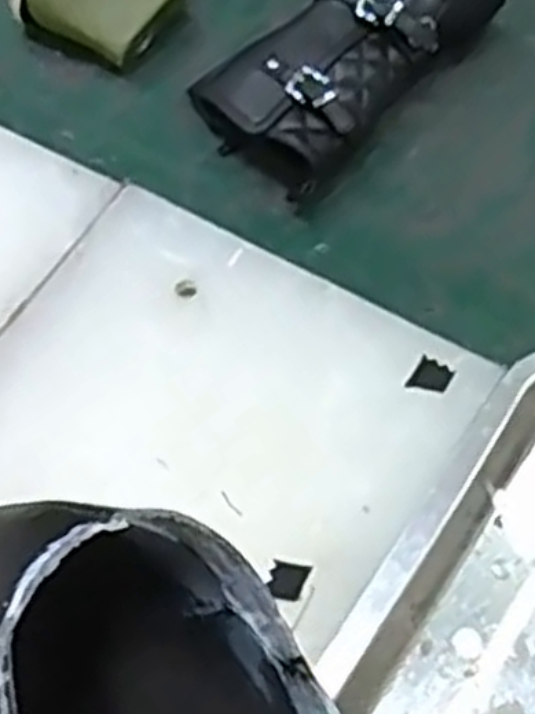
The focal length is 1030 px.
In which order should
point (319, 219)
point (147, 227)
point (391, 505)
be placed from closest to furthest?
point (391, 505) → point (147, 227) → point (319, 219)

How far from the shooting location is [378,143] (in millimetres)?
583

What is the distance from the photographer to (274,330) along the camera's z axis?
475mm

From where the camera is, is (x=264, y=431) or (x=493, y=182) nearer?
(x=264, y=431)

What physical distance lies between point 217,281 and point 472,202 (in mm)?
161

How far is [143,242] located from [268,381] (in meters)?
0.09

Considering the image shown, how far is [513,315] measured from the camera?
1.719 ft

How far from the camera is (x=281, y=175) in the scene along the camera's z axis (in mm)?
564

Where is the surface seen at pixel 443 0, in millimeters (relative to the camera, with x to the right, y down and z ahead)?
(99, -199, 581)

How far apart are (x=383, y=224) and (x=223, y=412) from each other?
0.530 feet

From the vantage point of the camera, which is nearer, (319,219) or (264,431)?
(264,431)

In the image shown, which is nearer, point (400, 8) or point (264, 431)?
point (264, 431)

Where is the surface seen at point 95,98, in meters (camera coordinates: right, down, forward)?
(-0.098, -0.148, 0.600)

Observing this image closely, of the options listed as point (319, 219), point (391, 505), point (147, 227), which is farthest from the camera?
point (319, 219)

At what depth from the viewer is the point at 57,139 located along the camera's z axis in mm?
578

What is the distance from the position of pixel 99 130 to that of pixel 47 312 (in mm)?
153

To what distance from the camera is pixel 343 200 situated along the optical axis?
562 millimetres

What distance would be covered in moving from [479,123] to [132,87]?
0.20m

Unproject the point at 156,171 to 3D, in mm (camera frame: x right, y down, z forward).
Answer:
(-61, -102, 572)

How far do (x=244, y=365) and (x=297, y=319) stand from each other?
3.5 centimetres

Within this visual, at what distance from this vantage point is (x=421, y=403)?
45.3 cm

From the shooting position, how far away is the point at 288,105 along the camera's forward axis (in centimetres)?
55.4

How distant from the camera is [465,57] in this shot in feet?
2.01
